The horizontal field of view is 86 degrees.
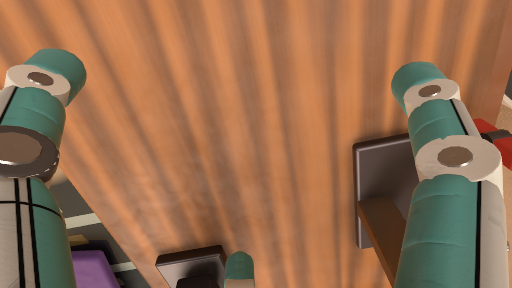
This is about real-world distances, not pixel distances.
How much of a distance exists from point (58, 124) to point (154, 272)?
0.418 metres

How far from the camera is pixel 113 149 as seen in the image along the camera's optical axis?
307 millimetres

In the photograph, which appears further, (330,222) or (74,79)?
(330,222)

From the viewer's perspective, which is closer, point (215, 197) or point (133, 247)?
point (215, 197)

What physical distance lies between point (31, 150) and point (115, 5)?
215mm

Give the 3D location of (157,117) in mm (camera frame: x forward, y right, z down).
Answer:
(288, -104, -28)

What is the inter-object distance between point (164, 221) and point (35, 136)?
32.7cm

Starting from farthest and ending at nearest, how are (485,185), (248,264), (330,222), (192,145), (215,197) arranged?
1. (330,222)
2. (215,197)
3. (192,145)
4. (248,264)
5. (485,185)

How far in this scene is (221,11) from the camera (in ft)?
0.775

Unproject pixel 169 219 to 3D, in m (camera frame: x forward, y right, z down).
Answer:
(0.369, -0.116, 0.102)

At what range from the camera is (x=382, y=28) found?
24.8cm

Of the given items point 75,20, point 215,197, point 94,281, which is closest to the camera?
point 75,20

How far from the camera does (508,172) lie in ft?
4.569

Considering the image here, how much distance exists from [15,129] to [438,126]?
11.2 centimetres

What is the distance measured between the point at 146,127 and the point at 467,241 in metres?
0.290

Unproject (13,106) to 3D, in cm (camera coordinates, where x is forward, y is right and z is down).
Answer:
(7.3, -6.5, -1.0)

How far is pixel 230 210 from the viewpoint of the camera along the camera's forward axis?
36.3 centimetres

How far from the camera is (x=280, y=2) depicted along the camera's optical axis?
9.22 inches

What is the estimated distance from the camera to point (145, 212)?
360 mm

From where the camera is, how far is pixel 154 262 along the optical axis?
417 mm

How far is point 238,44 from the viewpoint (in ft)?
0.824

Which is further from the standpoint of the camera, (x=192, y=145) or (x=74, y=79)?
(x=192, y=145)

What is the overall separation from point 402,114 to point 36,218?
0.317m
